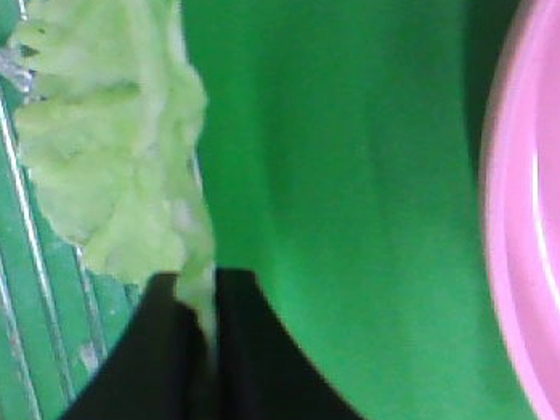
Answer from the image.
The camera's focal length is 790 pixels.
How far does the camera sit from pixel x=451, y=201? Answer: 0.196 metres.
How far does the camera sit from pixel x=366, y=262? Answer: 0.202 metres.
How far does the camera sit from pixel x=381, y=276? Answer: 0.204 metres.
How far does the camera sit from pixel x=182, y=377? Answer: 0.094 metres.
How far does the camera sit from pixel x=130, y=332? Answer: 0.098 metres.
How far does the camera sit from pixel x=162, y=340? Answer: 0.096 metres.
